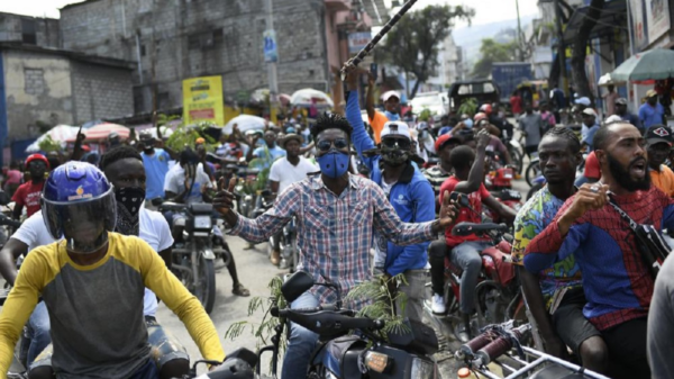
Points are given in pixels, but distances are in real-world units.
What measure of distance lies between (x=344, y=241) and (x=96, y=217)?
1.83m

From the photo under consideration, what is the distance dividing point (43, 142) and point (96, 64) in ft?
40.4

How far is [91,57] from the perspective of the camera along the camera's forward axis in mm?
38906

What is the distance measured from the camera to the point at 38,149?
98.9 feet

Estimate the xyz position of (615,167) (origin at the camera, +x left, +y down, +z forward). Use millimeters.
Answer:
(-1288, -104, 3775)

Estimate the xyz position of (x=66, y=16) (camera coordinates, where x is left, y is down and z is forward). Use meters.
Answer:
(15.52, -9.94, 46.81)

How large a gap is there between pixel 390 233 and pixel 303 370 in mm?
1043

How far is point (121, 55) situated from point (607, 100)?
32311 millimetres

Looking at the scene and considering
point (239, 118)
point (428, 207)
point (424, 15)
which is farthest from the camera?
point (424, 15)

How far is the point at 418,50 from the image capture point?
58062mm

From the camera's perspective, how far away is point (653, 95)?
14.8 metres

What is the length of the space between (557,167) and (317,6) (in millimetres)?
38126

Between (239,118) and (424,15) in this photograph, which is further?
(424,15)

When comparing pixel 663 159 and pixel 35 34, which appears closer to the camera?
pixel 663 159

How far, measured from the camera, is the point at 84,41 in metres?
46.6

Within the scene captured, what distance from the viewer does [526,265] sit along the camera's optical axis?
4004 mm

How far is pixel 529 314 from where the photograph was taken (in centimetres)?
420

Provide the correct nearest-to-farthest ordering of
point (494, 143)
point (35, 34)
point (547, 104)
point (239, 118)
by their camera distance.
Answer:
point (494, 143) → point (547, 104) → point (239, 118) → point (35, 34)

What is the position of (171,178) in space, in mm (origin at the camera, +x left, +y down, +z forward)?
(2208, -150, 10859)

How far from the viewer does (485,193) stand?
275 inches

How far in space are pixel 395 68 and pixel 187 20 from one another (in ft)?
85.4

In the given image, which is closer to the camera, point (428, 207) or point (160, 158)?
point (428, 207)

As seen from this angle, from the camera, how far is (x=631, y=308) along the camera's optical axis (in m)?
3.64
